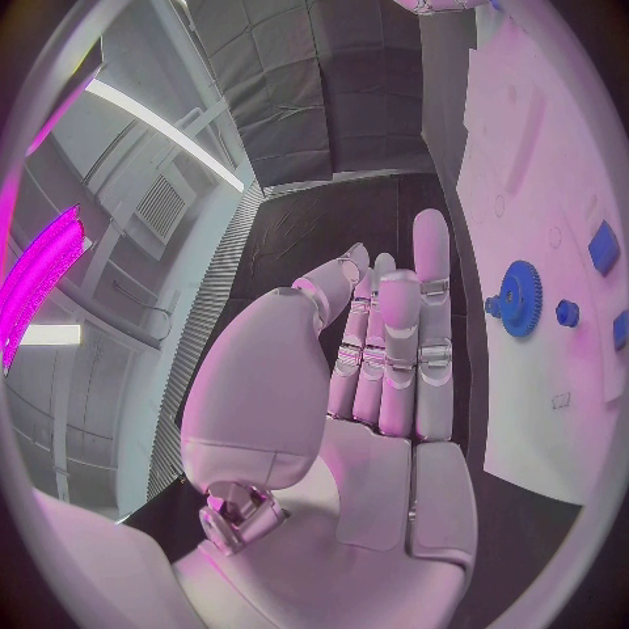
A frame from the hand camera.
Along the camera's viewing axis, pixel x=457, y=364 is 22 inches out.
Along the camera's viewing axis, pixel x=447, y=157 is 11 inches out.
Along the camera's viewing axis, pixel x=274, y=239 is 46 inches out.
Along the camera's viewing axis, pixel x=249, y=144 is 41 inches out.
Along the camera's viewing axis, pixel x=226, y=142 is 78 inches out.
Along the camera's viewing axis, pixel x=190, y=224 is 68 inches out.
